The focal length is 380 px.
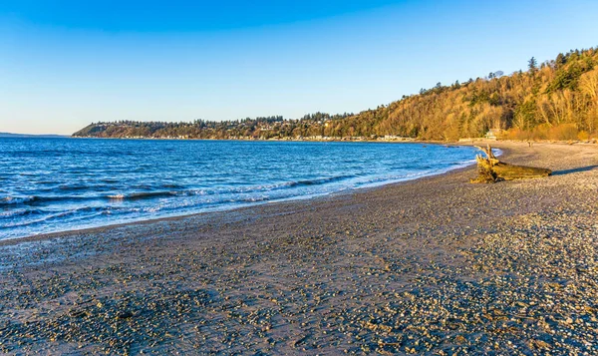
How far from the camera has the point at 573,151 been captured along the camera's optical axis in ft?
158

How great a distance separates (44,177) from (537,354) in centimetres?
3807

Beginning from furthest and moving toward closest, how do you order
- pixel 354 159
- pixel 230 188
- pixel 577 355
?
pixel 354 159 → pixel 230 188 → pixel 577 355

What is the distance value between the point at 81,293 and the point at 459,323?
257 inches

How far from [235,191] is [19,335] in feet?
66.3

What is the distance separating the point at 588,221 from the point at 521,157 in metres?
42.6

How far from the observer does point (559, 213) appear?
40.9 ft

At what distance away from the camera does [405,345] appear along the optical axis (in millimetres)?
4727

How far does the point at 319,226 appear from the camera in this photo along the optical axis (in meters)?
12.8

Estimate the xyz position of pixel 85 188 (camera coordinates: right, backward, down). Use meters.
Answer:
(-14.58, -25.70, 0.75)

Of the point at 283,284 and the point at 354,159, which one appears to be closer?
the point at 283,284

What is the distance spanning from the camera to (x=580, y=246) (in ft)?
28.2

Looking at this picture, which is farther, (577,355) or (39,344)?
(39,344)

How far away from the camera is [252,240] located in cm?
1108

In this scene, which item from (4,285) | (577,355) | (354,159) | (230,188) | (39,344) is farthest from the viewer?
(354,159)

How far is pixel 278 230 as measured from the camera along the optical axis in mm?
12430

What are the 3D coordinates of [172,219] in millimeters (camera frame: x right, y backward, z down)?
(-5205, -15562, 1728)

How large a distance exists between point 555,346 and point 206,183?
2817 centimetres

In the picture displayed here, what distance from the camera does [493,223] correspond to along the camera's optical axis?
38.4 ft

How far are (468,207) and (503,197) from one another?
3.08 meters

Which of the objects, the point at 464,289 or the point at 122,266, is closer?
the point at 464,289

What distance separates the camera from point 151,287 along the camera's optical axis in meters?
7.17

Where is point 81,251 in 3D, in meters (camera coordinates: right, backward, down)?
(-6.01, -10.40, 2.03)
